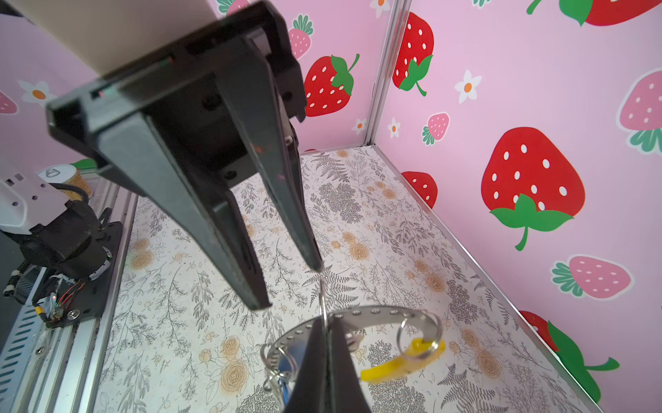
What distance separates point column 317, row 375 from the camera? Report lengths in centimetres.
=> 6.5 centimeters
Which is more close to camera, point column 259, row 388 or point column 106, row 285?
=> point column 259, row 388
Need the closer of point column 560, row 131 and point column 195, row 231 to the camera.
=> point column 195, row 231
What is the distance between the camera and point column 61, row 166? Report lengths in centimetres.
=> 53.1 centimeters
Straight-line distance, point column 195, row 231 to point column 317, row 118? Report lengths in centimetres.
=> 74.3 centimeters
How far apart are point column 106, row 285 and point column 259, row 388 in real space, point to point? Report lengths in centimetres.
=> 33.4 centimeters
